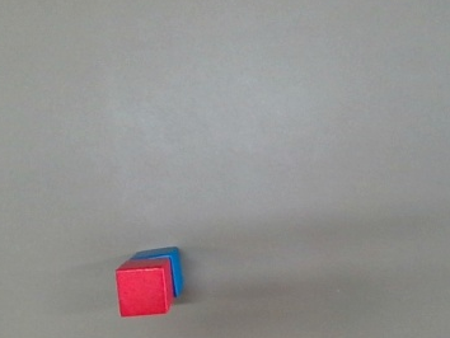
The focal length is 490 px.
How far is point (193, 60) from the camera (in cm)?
56.1
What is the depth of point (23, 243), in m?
0.594
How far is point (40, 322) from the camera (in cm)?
60.3
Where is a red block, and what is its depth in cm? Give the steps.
Location: (144, 278)
Endpoints: (142, 260), (146, 314)
Span in pixels = √((146 - 142)² + (314 - 260)²) = 54 px
Actual span ≈ 5.5 cm
Distance = focal length × actual span / span in pixels = 490 × 5.5 / 54 = 49.9 cm
